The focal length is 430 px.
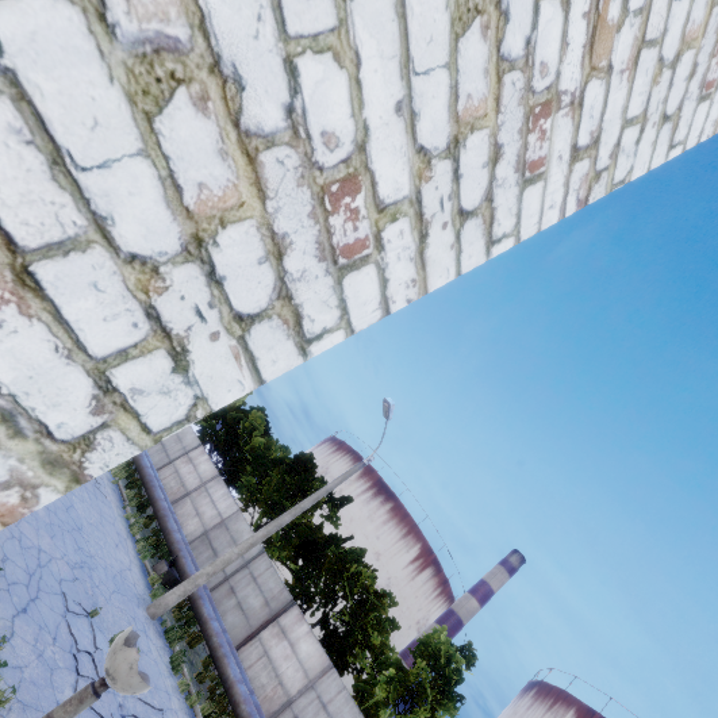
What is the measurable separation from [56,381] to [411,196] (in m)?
1.61

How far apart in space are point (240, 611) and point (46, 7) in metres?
20.9

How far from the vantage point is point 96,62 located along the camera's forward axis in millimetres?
1234

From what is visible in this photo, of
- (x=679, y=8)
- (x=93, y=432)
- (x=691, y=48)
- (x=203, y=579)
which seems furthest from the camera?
(x=203, y=579)

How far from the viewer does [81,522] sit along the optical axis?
13.2m

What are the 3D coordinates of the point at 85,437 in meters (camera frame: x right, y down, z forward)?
(-1.02, 0.30, 1.67)

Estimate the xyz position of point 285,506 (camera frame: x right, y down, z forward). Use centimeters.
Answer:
(-388, 796, 2326)

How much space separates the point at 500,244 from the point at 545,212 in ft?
1.36

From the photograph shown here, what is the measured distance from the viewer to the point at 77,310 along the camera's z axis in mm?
1469

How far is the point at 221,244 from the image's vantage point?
1639 millimetres

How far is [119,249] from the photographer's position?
57.5 inches

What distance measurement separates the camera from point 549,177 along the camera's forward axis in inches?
101

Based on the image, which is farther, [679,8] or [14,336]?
[679,8]

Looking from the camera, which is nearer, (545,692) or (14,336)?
(14,336)

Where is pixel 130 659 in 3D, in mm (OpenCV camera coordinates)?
(-1105, 1461, 2110)

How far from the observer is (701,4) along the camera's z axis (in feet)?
8.76

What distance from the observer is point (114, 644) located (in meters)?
2.19

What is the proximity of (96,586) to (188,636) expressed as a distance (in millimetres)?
6347

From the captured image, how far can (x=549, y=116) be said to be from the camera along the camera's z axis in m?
2.34

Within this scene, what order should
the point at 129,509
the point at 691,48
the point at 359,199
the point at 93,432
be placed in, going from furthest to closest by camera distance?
1. the point at 129,509
2. the point at 691,48
3. the point at 359,199
4. the point at 93,432

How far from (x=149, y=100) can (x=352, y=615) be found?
23.1m

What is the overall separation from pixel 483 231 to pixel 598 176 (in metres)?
1.11

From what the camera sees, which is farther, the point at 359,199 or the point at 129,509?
the point at 129,509
